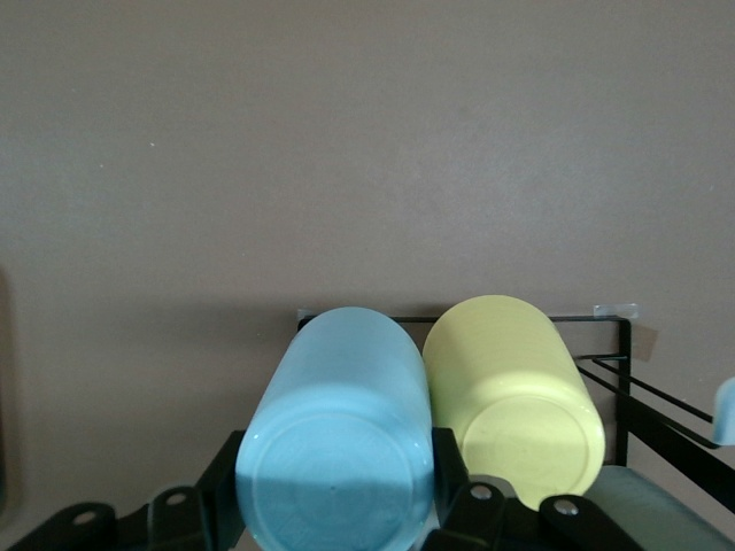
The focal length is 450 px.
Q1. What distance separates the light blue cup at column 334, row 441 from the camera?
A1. 0.125 metres.

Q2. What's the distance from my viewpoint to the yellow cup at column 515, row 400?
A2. 0.154 metres.

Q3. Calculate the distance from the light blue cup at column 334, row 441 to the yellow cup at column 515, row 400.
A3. 0.067 metres.

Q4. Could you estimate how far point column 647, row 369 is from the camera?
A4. 0.317 metres.

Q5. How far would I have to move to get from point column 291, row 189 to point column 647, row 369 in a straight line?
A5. 0.285 metres.

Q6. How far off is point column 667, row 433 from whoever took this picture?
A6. 0.258 metres.

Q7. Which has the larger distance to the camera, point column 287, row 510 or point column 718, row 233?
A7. Point column 718, row 233.

